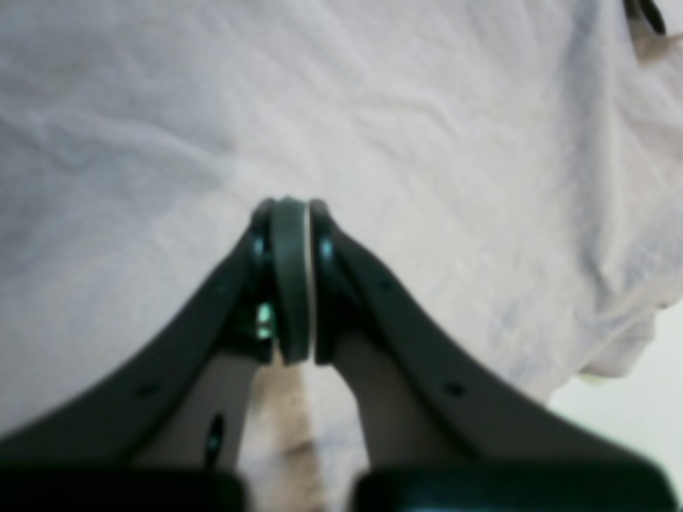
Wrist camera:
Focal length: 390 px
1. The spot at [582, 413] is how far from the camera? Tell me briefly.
Estimated at 22.9 centimetres.
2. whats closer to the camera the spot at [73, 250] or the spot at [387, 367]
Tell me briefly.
The spot at [387, 367].
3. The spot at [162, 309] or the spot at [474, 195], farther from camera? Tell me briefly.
The spot at [474, 195], I'd say.
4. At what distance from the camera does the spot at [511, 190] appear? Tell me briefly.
Maybe 18.8 centimetres.
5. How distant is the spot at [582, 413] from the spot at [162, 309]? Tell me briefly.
That's roughly 22.9 centimetres.
